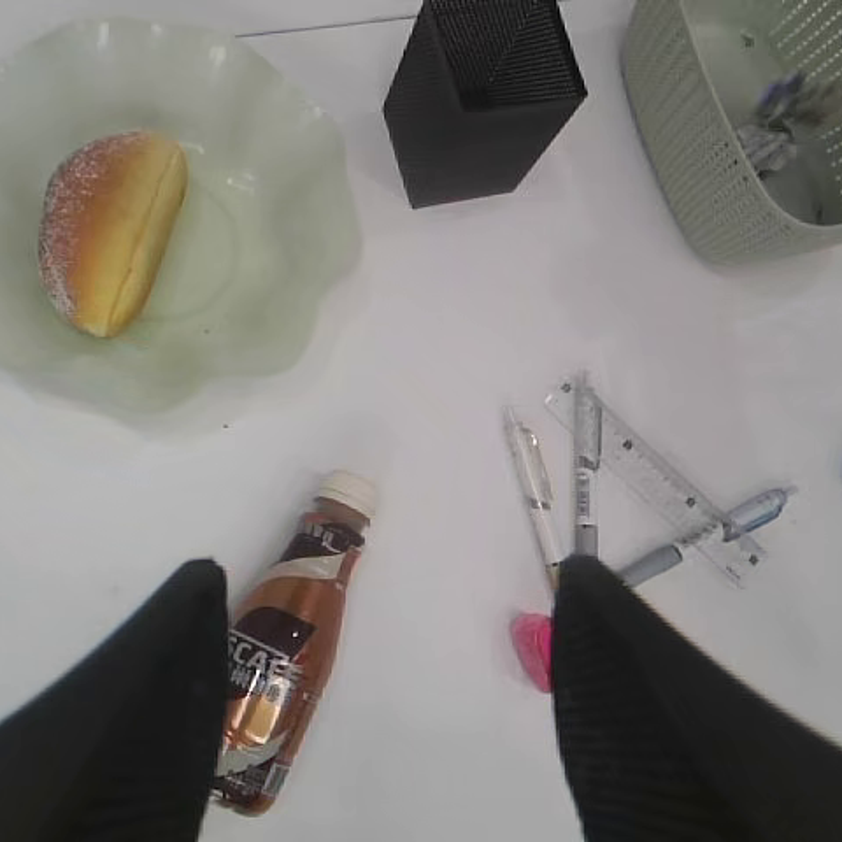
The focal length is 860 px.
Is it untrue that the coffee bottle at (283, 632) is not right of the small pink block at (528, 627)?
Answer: no
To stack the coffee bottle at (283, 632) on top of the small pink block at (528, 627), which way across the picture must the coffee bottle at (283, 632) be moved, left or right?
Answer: right
